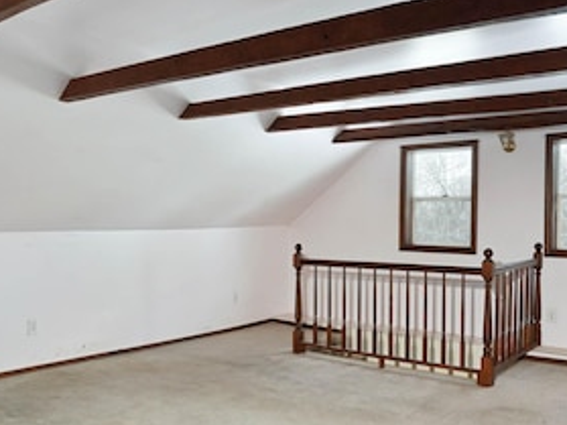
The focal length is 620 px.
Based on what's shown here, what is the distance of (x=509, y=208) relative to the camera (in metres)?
6.10

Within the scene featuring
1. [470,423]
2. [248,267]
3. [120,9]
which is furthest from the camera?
[248,267]

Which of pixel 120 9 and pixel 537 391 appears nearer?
pixel 120 9

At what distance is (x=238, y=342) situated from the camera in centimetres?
649

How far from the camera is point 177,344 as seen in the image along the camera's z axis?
639 cm

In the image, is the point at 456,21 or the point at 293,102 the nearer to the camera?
the point at 456,21

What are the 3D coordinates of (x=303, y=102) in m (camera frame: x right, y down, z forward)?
(0.14, -0.76, 4.35)

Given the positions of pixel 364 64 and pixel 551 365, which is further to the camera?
pixel 551 365

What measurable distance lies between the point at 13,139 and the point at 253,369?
8.79 feet

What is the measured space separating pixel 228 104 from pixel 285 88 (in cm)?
49

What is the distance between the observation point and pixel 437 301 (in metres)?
6.62

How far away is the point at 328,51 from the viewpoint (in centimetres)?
306

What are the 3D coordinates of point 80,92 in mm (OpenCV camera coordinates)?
(-1284, -755, 3976)

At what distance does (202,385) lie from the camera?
4870mm

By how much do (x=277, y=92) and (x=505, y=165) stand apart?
283 centimetres

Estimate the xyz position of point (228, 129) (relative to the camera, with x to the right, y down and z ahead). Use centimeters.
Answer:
(-47, -72, 541)

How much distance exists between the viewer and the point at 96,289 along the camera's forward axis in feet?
19.1

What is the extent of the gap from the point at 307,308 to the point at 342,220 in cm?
129

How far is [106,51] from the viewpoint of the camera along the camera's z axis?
12.6 ft

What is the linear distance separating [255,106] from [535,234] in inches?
125

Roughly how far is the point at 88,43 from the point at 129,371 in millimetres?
2851

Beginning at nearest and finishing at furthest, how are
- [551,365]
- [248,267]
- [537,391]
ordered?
1. [537,391]
2. [551,365]
3. [248,267]

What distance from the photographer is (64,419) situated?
4.04 meters
